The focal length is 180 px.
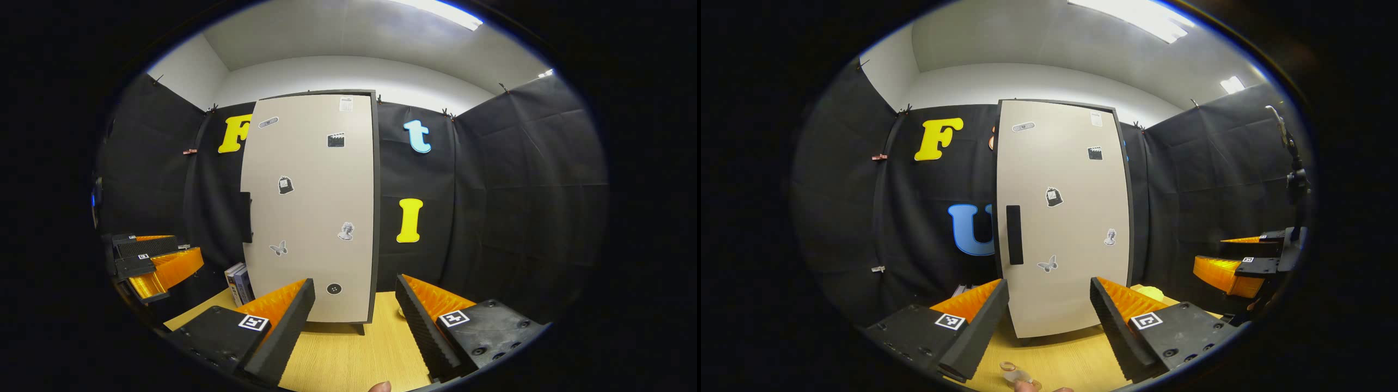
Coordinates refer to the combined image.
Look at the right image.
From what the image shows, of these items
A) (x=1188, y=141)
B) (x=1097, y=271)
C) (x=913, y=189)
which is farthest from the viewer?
(x=1188, y=141)

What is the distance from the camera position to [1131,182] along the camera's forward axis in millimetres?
1114

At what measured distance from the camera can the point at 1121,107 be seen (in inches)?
48.86

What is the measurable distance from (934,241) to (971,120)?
0.81 metres

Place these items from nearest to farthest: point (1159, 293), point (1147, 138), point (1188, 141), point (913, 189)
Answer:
point (1159, 293) < point (913, 189) < point (1188, 141) < point (1147, 138)

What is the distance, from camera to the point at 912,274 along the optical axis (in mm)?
651

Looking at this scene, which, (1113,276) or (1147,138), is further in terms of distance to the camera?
(1147,138)

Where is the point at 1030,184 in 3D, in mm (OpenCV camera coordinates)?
(-43, -39, 404)

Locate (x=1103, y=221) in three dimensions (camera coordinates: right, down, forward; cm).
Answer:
(14.3, 6.3, 42.6)

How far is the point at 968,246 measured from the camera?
30.09 inches

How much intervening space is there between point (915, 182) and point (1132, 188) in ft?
4.42

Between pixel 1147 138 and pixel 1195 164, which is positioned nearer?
pixel 1195 164

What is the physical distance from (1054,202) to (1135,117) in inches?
56.39

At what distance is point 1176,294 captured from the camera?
33.66 inches

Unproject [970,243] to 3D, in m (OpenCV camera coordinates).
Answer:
(-0.386, 0.248, 0.767)

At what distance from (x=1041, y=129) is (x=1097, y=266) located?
43.7 centimetres

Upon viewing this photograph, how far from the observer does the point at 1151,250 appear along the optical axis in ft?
3.48

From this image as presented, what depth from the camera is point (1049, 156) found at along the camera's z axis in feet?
1.40

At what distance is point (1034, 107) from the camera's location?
0.45 metres

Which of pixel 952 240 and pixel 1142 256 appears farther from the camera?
pixel 1142 256

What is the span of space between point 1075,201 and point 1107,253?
0.582 ft

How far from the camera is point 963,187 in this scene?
31.88 inches

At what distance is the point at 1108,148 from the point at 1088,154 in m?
0.07
